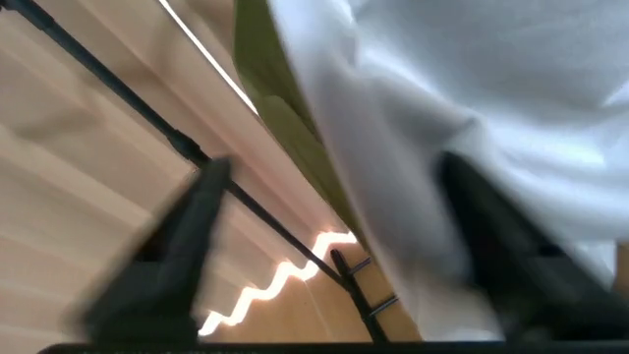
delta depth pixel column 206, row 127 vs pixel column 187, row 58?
approximately 111 mm

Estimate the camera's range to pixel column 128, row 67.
approximately 631 mm

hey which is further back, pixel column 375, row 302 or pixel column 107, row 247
pixel column 375, row 302

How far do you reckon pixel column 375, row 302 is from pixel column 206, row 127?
approximately 832 mm

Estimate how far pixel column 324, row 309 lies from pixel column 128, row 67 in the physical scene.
approximately 1016 mm

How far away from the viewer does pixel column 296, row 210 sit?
approximately 1117 mm

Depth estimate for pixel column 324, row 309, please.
approximately 1210 mm

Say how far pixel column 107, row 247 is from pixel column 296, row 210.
approximately 565 mm

